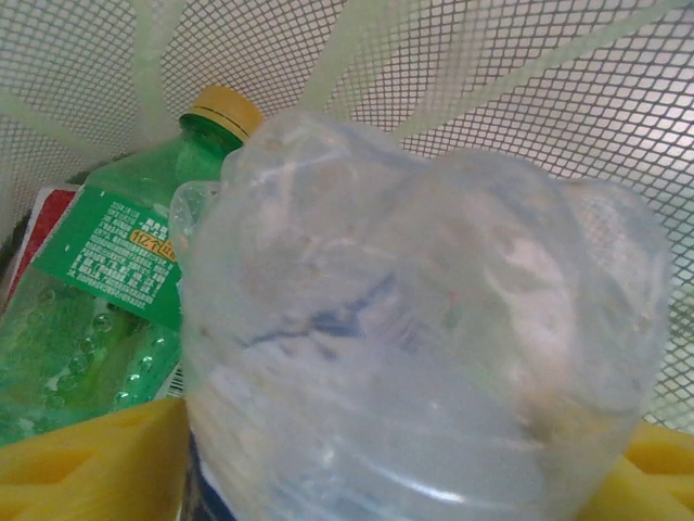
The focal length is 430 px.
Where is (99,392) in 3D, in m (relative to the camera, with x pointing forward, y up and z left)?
(0.147, -0.046, 0.087)

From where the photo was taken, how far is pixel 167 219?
0.483ft

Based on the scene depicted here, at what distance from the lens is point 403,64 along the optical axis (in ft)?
0.469

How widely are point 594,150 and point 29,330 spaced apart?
196 millimetres

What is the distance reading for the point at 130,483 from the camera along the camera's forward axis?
7.2 cm

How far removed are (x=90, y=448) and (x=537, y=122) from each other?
0.472ft

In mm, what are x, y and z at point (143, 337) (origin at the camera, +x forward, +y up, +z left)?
(151, -27, 73)

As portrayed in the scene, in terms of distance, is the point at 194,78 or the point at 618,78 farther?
the point at 194,78

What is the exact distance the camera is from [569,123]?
129mm

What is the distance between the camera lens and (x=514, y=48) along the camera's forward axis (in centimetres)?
12.1

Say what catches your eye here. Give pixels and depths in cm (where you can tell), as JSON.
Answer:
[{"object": "yellow-capped bottle", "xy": [108, 281], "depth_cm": 13.6}, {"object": "crumpled clear bottle", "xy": [423, 326]}]

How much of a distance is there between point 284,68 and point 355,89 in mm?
27

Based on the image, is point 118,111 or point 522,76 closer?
point 522,76

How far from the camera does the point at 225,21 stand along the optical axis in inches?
5.18

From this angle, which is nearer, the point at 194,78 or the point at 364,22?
the point at 364,22

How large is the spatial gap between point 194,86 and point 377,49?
75 mm

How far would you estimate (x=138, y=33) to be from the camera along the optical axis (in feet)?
0.427

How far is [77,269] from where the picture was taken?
13.4cm
